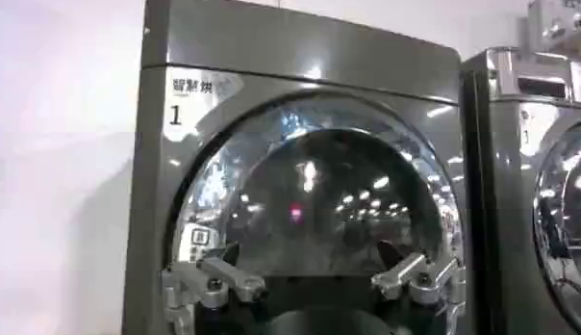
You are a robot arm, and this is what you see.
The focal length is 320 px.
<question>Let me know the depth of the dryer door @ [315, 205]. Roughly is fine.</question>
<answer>611 mm from the camera.</answer>
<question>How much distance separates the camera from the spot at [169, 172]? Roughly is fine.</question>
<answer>499 mm or so.</answer>
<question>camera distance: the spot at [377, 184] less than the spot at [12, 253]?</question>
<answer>Yes</answer>
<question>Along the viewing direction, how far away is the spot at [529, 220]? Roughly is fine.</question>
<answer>Its depth is about 705 mm.</answer>
